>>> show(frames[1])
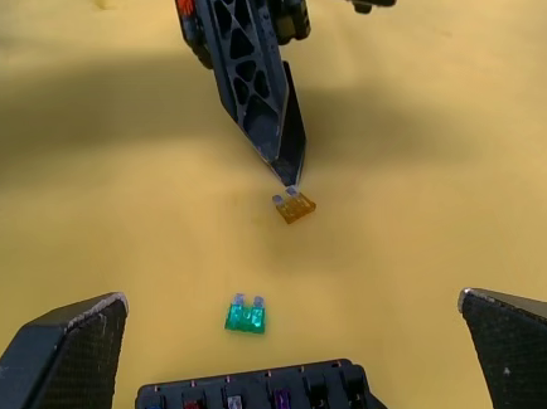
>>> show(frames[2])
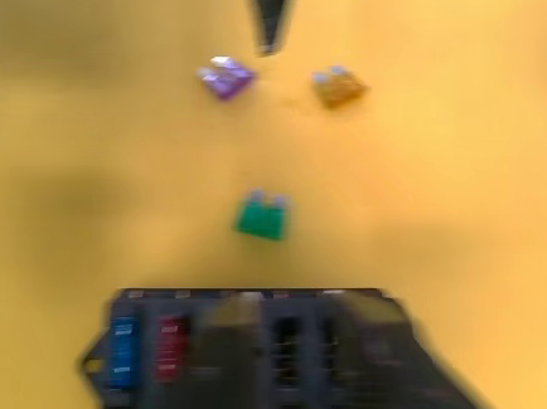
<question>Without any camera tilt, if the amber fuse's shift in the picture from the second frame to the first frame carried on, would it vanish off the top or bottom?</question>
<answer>Bottom.</answer>
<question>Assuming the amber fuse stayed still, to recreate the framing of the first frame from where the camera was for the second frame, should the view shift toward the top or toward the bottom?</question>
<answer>Toward the top.</answer>
